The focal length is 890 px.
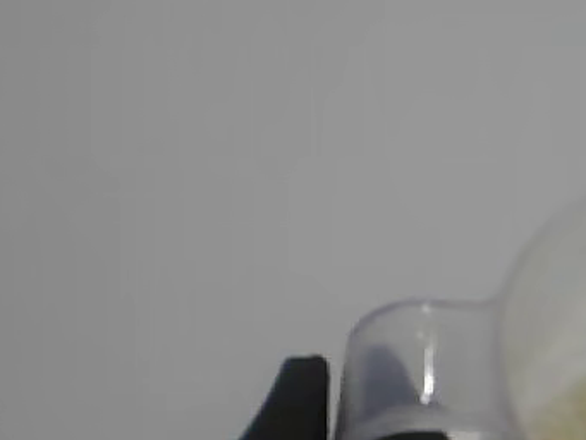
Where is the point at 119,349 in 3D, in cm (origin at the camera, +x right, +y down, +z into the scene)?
(-7.8, 5.8, 40.6)

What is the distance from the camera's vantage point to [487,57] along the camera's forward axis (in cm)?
45.5

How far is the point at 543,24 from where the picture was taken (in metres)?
0.47

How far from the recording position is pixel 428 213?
0.45 meters

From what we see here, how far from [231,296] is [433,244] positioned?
0.356 ft

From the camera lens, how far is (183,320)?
1.339 feet

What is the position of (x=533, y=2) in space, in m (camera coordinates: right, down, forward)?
(0.127, -0.115, 0.464)

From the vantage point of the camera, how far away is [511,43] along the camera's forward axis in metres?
0.46

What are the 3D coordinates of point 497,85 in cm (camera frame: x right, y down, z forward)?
(10.7, -7.0, 45.8)

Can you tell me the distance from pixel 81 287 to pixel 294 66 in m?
0.14

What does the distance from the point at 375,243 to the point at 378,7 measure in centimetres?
11.6

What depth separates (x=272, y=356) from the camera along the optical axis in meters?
0.42

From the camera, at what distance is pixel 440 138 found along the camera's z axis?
0.45m

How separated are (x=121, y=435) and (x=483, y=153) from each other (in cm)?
22.6

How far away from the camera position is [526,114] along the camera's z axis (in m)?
0.47

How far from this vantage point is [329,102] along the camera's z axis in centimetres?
42.4

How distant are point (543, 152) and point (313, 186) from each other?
0.14 meters

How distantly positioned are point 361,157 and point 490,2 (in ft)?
0.36
